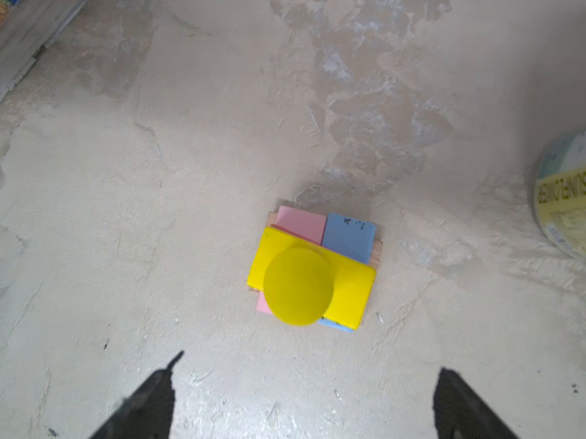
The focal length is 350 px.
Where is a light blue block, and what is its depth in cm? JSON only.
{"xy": [349, 235], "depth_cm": 20.8}
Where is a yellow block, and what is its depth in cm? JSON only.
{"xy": [353, 274], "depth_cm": 17.6}
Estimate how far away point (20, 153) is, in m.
0.266
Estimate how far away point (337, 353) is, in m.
0.231
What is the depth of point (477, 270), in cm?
22.8
